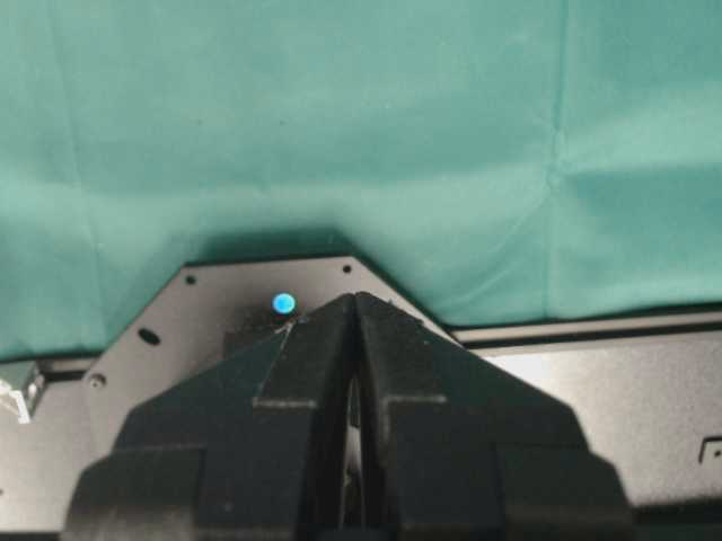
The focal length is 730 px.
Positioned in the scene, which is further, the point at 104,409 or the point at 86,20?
the point at 104,409

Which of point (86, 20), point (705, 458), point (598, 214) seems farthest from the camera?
point (705, 458)

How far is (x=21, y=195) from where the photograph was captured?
0.338 metres

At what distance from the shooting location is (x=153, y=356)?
1.199ft

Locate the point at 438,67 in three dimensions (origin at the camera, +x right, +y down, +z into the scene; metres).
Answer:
(0.037, -0.097, 0.332)

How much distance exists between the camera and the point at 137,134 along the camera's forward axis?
0.331 meters

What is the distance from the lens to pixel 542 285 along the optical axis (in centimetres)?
38.9

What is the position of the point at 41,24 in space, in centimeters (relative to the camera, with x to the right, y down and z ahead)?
(-13.2, -10.8, 30.6)

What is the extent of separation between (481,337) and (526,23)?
0.530ft

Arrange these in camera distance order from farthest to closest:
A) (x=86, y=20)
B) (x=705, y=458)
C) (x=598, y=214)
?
1. (x=705, y=458)
2. (x=598, y=214)
3. (x=86, y=20)

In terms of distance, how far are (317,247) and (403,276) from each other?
0.155 ft

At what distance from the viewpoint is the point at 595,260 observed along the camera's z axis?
385 millimetres

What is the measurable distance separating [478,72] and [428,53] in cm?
2.5

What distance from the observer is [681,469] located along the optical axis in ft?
1.515

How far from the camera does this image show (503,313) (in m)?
0.394

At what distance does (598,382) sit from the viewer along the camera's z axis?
1.384 feet

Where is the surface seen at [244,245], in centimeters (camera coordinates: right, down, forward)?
(-5.5, -1.8, 36.0)

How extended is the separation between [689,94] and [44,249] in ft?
1.041

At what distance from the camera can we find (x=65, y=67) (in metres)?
0.315

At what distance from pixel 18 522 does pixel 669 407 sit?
0.387 meters

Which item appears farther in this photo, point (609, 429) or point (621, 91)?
point (609, 429)

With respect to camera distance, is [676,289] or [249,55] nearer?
[249,55]
